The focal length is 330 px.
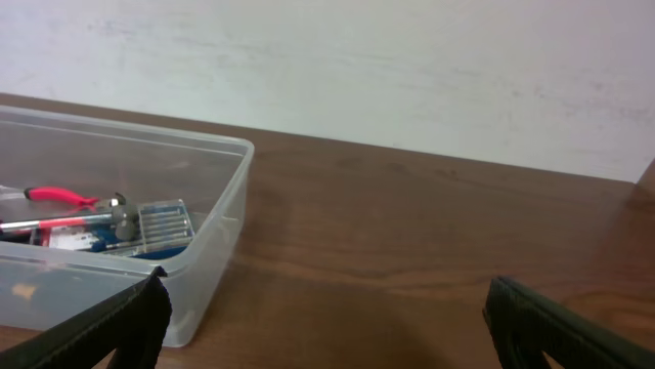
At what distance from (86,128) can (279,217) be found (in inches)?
8.95

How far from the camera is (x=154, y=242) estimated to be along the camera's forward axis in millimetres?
310

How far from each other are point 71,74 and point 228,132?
11.85 inches

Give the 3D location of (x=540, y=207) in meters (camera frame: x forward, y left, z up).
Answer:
(0.496, -0.326, -0.037)

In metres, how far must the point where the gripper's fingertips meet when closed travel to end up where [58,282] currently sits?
0.19

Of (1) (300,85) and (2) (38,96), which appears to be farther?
(2) (38,96)

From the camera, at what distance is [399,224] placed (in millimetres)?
416

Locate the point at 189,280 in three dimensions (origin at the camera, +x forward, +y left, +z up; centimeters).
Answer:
(22.3, 9.1, -6.6)

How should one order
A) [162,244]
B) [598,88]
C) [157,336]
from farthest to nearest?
[598,88] > [162,244] > [157,336]

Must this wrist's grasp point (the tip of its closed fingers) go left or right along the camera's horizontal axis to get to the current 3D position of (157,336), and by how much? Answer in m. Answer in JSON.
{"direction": "left", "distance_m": 0.046}

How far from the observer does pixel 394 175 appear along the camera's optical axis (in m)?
0.52

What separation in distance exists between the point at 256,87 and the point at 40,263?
0.43 meters

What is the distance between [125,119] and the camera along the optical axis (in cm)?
57.9

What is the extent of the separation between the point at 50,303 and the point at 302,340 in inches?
6.93

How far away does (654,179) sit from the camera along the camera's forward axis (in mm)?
586

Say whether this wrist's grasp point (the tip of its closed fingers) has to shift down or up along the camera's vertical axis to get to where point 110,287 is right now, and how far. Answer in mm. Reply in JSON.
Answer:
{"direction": "down", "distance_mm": 28}

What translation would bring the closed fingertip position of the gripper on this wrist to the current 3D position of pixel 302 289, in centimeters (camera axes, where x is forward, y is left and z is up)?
(21.6, 2.0, -6.5)

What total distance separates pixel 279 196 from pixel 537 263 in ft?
1.05

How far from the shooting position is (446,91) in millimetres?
544

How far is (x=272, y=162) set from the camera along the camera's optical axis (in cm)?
51.6

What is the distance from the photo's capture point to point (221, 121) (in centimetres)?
60.4

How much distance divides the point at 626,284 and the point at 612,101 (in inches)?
12.74

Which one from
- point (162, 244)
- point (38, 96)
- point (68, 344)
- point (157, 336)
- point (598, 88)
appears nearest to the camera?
point (68, 344)

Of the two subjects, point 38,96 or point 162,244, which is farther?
point 38,96

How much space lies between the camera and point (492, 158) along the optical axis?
0.60m

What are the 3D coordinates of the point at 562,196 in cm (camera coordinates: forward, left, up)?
(53.4, -38.6, -2.2)

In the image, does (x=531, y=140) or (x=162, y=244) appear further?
(x=531, y=140)
